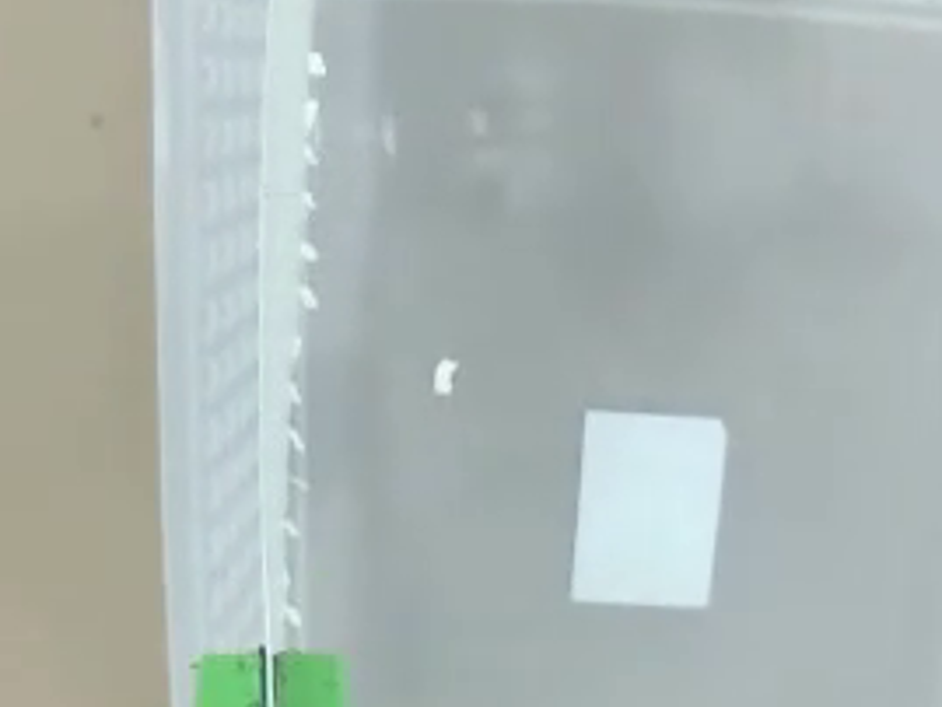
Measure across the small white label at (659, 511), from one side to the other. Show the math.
Physical size ≈ 3.5 cm
Edges: (580, 505), (720, 516)
Apparent size = sqrt((720 - 580)^2 + (516 - 505)^2) = 140 px
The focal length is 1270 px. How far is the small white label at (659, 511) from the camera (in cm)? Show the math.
Distance = focal length * physical size / apparent size = 1270 * 3.5 / 140 = 31.8 cm
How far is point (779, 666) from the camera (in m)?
0.318
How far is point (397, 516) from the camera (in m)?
0.315
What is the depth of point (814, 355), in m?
0.295
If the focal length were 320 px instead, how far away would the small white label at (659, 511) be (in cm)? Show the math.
Distance = focal length * physical size / apparent size = 320 * 3.5 / 140 = 8.0 cm
